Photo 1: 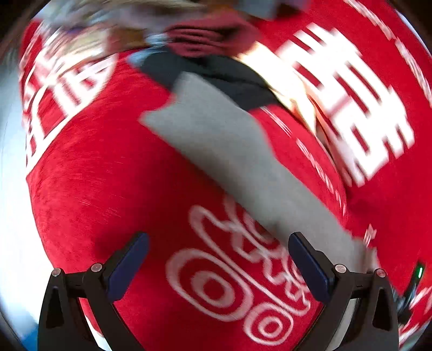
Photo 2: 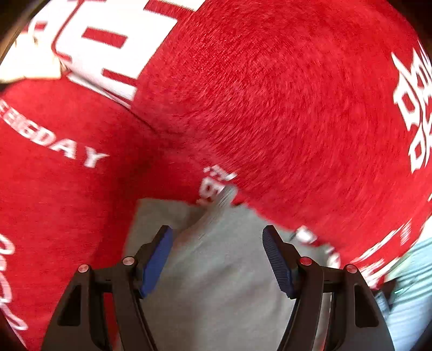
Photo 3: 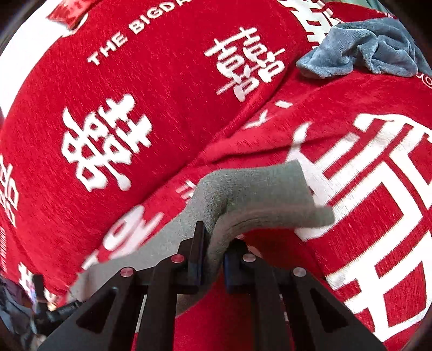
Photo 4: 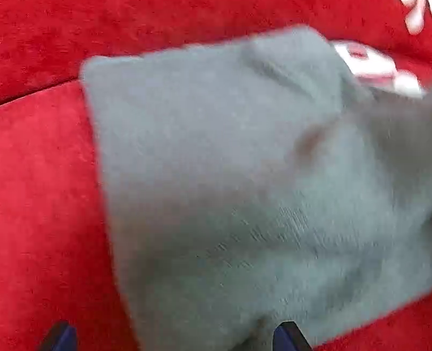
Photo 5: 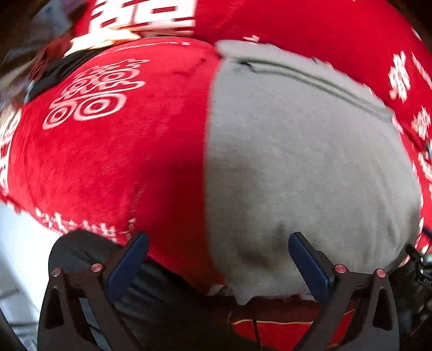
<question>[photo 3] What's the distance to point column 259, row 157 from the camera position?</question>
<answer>8.9 in</answer>
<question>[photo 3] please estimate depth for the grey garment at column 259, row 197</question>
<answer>4.8 in</answer>
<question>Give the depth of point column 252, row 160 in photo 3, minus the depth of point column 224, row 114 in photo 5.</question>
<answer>2.7 in</answer>
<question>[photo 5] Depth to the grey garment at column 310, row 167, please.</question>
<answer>5.7 in</answer>
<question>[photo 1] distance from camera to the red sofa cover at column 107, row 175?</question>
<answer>4.5 in</answer>
